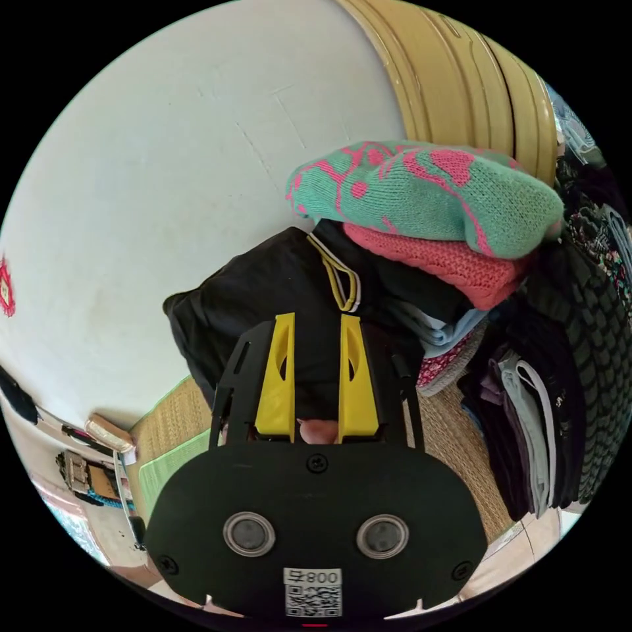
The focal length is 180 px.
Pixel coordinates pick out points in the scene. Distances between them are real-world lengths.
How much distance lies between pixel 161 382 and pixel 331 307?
115.8cm

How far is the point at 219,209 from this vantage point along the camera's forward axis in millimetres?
481

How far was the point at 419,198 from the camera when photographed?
17.1 cm

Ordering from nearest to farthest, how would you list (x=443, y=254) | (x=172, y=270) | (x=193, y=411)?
(x=443, y=254) < (x=172, y=270) < (x=193, y=411)

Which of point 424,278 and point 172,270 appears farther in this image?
point 172,270

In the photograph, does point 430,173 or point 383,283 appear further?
point 383,283

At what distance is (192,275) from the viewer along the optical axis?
583mm

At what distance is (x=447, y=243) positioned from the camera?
0.206m

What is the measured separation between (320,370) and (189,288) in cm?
61.6

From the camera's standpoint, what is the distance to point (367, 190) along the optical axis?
0.211 meters

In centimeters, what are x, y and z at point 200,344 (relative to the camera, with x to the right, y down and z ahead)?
(-22.5, 4.8, 32.1)

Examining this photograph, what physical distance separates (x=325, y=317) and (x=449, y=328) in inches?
10.82

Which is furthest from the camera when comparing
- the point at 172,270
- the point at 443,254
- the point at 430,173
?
the point at 172,270

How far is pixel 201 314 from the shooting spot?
0.339m

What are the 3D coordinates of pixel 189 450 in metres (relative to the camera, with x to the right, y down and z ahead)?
(-0.664, 0.691, 0.696)

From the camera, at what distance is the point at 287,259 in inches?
14.88

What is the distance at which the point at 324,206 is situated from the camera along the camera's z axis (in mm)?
327

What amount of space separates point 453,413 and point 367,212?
22.03 inches

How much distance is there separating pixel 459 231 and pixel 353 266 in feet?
0.699

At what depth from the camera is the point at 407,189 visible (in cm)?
17.2

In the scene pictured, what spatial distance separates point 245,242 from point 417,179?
59.5 centimetres

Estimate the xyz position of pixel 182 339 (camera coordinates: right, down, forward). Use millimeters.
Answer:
(-275, 40, 325)

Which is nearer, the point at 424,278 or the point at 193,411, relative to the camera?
the point at 424,278
